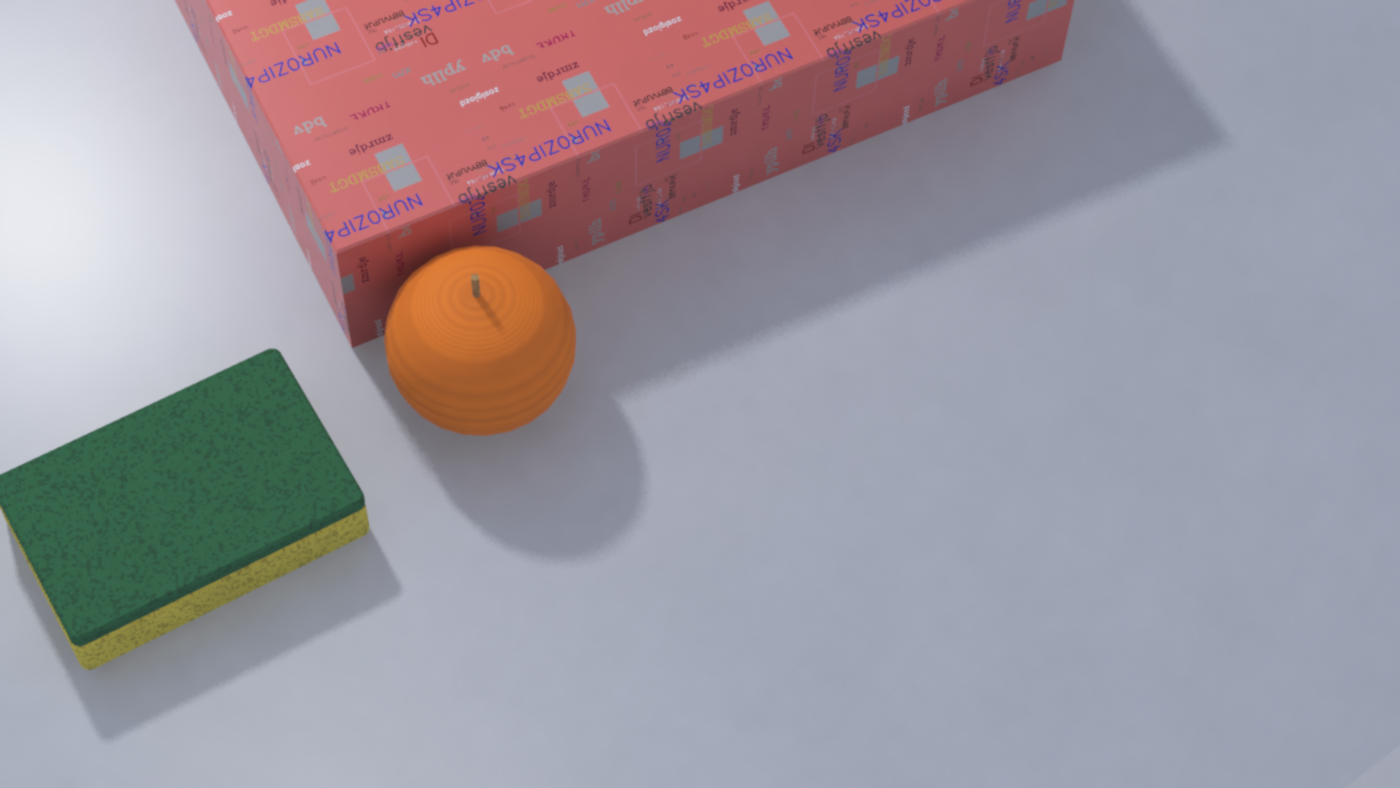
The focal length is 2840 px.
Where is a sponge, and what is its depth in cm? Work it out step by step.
Location: (181, 507)
Opposite edges: (35, 577), (327, 433)
Size in pixels = sqrt((327 - 35)^2 + (577 - 433)^2) = 326 px
Real size ≈ 10.0 cm
Depth = focal length * real size / size in pixels = 2840 * 10.0 / 326 = 87.1 cm
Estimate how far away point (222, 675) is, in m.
0.877
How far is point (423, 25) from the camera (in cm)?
92.9
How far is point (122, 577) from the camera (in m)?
0.866
